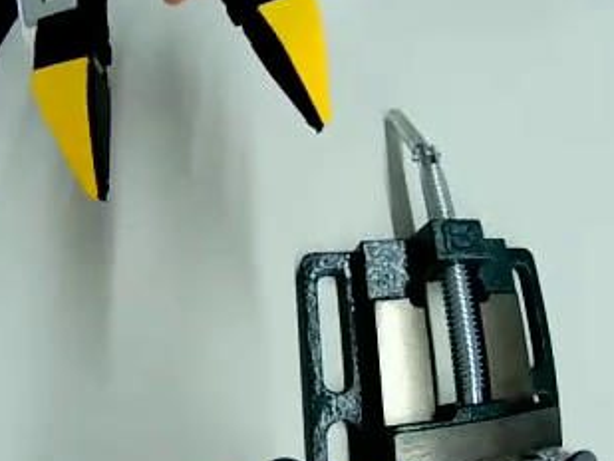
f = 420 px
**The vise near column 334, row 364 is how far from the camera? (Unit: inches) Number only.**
7.6

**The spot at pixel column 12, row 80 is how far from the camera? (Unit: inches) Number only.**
10.7

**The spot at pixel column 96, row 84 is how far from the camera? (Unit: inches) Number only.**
4.8

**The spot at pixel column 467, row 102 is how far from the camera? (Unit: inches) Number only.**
11.0

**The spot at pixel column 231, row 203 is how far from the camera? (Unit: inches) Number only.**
9.0

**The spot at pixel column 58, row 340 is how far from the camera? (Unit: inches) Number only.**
7.4

